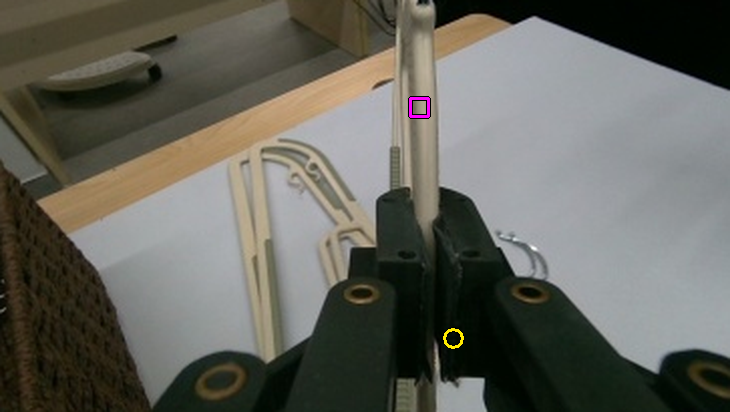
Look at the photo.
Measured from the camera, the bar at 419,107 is 3.5 inches away.
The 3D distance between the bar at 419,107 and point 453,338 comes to 1.8 inches.
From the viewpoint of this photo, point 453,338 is 3.2 inches away.
